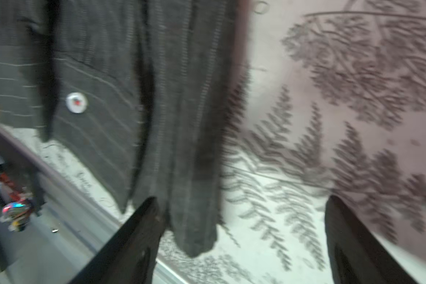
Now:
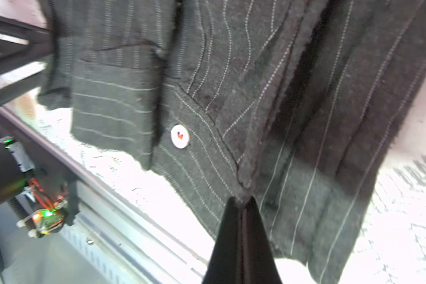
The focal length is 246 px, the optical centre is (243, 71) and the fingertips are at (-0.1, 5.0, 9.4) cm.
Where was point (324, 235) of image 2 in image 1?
[178, 201]
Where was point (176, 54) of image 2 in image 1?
[59, 28]
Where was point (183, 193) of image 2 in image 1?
[81, 154]
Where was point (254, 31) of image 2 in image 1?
out of view
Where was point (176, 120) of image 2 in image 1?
[72, 88]
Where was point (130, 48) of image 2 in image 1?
[10, 26]
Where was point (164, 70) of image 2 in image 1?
[50, 46]
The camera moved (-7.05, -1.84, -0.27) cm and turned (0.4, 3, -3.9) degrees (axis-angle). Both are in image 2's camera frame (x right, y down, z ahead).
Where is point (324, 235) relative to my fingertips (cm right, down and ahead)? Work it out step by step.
In image 1: (178, 201)
Lens distortion: small
Without the rotation = (178, 201) rotated by (-0.4, -3, 3.9) degrees = (155, 200)
Shift in x = 155 − 324 = -169 px
Pixels from centre = 155 − 243 = -88 px
Depth = (focal length × move right − pixels from centre × move ahead) / shift = (246 × (-7.05) − (-88) × (-0.27)) / (-169) = (-1734.3 − 23.76) / (-169) = -1758.06 / (-169) = 10.4 cm
Right of the camera ≈ 3.5 cm
Down from the camera ≈ 6.5 cm
From the fingertips = (right, down, depth) − fingertips = (3.5, 6.5, 10.4) − (-0.1, 5.0, 9.4) = (3.6, 1.5, 1.0) cm
Is that point where the fingertips would close? maybe
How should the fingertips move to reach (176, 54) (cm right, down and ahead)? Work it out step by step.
In image 1: (59, 28)
Lens distortion: small
Without the rotation = (59, 28) rotated by (-0.4, -3, 3.9) degrees = (42, 15)
Shift in x = 42 − 176 = -134 px
Pixels from centre = 42 − 243 = -201 px
Depth = (focal length × move right − pixels from centre × move ahead) / shift = (246 × (-7.05) − (-201) × (-0.27)) / (-134) = (-1734.3 − 54.27) / (-134) = -1788.57 / (-134) = 13.3 cm
Right of the camera = (x − centre x) × depth / focal length = (176 − 243) × 13.3 / 246 = -3.6 cm
Down from the camera = (y − centre y) × depth / focal length = (54 − 71) × 13.3 / 246 = -0.9 cm
From the fingertips = (right, down, depth) − fingertips = (-3.6, -0.9, 13.3) − (-0.1, 5.0, 9.4) = (-3.5, -5.9, 3.9) cm
Is that point where the fingertips would close? no
